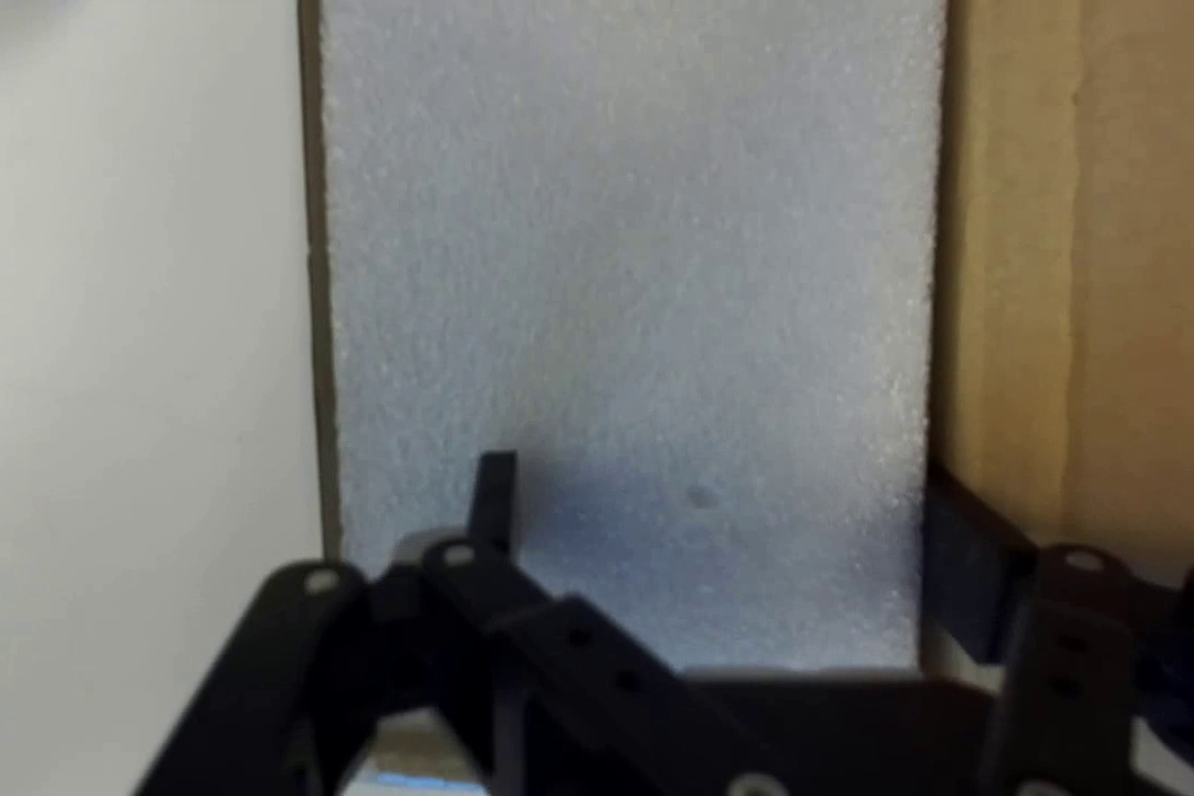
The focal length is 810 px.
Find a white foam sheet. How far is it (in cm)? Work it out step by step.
Location: (630, 169)
Opposite edges: (334, 333), (927, 333)
Size in pixels = 927 − 334 = 593 px
Real size ≈ 11.5 cm
Depth = focal length × real size ÷ size in pixels = 810 × 11.5 ÷ 593 = 15.7 cm
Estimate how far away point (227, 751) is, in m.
0.082
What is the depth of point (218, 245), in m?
0.208
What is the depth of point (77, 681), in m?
0.226
